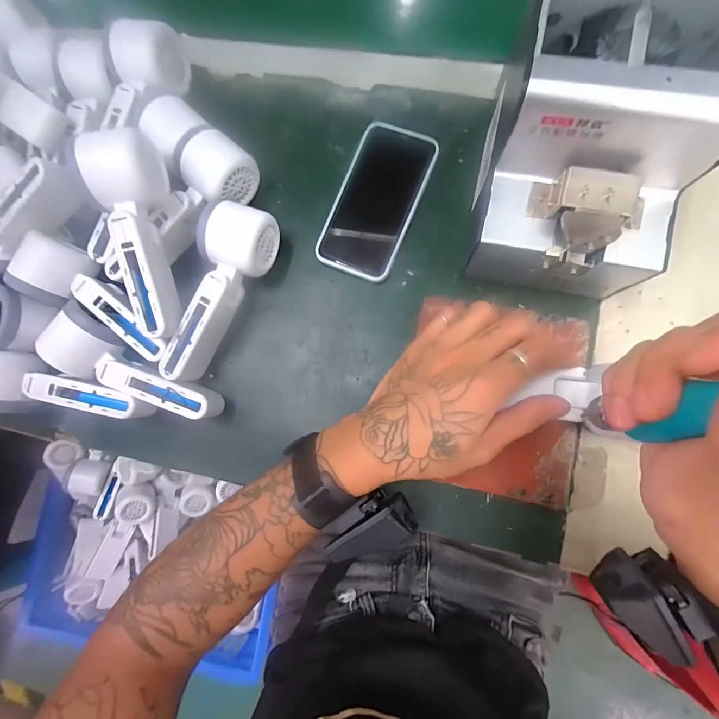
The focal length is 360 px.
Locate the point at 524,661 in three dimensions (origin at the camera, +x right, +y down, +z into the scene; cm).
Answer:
(18.0, 33.0, 39.8)

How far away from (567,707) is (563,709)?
0.01 meters

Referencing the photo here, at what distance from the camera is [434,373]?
23.7cm

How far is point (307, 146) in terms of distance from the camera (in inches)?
14.47

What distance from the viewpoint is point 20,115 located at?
0.32 metres

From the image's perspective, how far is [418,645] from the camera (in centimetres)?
34.5

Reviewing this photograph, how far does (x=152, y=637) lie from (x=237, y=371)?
207mm

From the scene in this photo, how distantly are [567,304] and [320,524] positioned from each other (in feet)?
0.91

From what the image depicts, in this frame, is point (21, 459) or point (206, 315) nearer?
point (206, 315)

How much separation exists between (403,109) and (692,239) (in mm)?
284

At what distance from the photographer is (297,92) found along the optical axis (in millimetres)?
365

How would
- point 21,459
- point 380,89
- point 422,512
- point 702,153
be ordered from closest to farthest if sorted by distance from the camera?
point 702,153
point 422,512
point 380,89
point 21,459

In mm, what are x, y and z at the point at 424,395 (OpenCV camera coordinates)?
(42, 23, 236)

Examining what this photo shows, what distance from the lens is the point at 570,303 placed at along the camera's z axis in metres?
0.33

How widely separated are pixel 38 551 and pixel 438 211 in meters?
0.89

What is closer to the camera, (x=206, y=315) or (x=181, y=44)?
(x=206, y=315)

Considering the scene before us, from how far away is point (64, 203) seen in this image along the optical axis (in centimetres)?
33.4

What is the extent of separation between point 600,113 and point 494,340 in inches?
5.39

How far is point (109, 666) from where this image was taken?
235mm

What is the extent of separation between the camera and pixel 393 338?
0.34 metres

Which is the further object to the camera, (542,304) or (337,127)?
(337,127)

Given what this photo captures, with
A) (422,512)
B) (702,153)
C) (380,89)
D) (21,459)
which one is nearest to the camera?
(702,153)

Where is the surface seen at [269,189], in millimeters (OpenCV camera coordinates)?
(-91, -171, 365)
